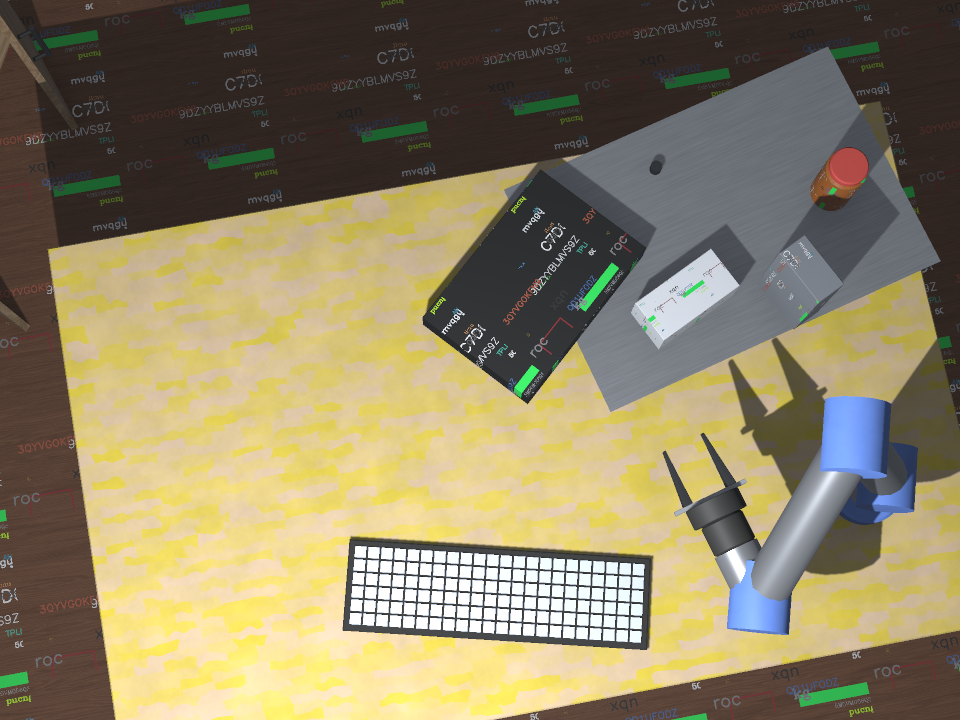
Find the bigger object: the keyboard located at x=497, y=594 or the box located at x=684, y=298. the keyboard
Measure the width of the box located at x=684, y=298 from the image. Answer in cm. 7 cm
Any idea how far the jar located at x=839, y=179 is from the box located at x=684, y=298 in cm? 28 cm
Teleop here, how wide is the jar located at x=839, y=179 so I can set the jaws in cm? 6 cm
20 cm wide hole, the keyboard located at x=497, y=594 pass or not yes
